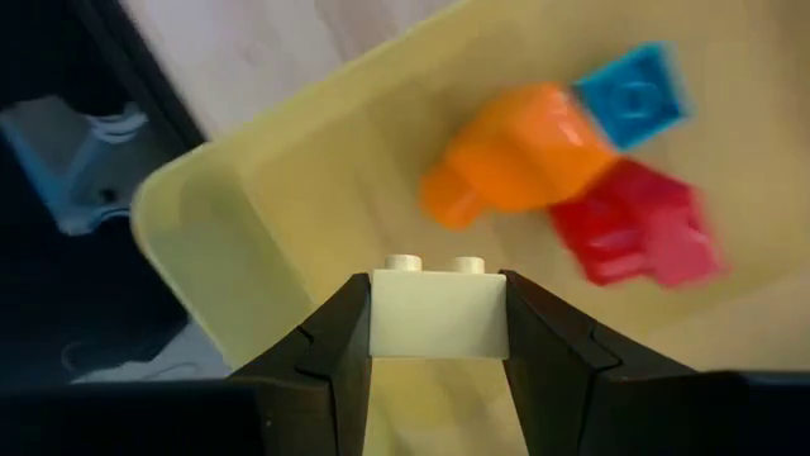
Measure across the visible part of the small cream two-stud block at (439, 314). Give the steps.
Actual span ≈ 2.0 cm
Edge pixels: (439, 271), (439, 357)
Span in the image = 357 − 271 = 86 px
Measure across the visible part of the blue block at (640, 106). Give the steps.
Actual span ≈ 3.2 cm
Edge pixels: (615, 61), (656, 134)
Span in the image = √((656 − 615)² + (134 − 61)²) = 84 px
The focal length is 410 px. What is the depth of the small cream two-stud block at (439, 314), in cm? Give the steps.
Depth = focal length × actual span ÷ span in the image = 410 × 2.0 ÷ 86 = 9.5 cm
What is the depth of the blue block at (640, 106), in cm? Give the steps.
Depth = focal length × actual span ÷ span in the image = 410 × 3.2 ÷ 84 = 15.6 cm
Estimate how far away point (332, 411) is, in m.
0.061
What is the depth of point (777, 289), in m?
0.203
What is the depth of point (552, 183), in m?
0.128
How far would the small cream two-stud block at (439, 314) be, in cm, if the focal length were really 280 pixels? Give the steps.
Depth = focal length × actual span ÷ span in the image = 280 × 2.0 ÷ 86 = 6.5 cm
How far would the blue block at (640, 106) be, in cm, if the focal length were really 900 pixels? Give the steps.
Depth = focal length × actual span ÷ span in the image = 900 × 3.2 ÷ 84 = 34.3 cm
